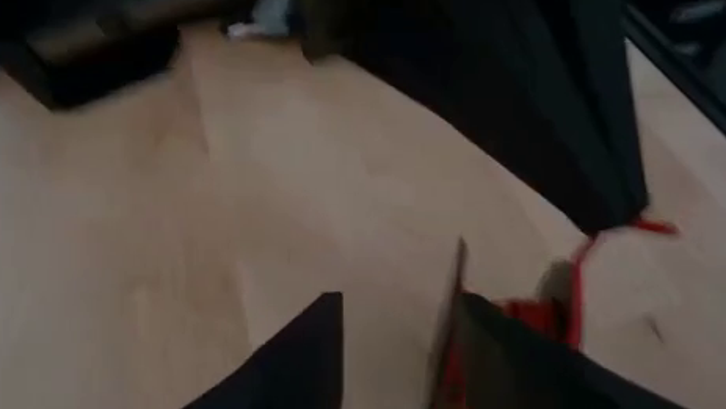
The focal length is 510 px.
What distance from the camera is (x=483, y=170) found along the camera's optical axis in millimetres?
247

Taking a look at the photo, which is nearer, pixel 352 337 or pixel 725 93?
pixel 352 337

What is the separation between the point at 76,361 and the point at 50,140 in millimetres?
128

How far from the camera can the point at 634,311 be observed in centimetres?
20.2

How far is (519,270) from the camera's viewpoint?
0.214m

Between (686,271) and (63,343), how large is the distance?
25.7 centimetres

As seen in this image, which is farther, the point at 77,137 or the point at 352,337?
the point at 77,137

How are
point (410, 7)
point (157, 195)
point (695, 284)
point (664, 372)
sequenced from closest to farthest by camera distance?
point (410, 7) < point (664, 372) < point (695, 284) < point (157, 195)

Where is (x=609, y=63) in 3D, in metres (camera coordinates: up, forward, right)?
(0.028, 0.103, 0.049)

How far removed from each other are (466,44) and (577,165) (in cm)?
3.4

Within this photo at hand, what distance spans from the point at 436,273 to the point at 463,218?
32mm

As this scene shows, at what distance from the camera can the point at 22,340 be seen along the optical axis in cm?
19.7

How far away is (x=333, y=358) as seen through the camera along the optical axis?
0.081m

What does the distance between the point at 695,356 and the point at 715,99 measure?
0.153 m

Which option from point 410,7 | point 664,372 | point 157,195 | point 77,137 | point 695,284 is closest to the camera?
point 410,7

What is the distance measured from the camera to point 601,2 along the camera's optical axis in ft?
0.335

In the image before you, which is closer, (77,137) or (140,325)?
(140,325)

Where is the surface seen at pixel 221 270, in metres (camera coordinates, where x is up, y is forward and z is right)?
(-0.028, 0.215, -0.060)

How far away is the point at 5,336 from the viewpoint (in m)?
0.198

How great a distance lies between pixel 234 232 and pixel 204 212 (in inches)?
0.76

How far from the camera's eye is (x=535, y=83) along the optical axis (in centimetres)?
10.1

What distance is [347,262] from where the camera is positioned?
217 mm

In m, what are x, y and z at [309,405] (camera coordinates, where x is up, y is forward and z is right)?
(-0.026, 0.063, -0.007)
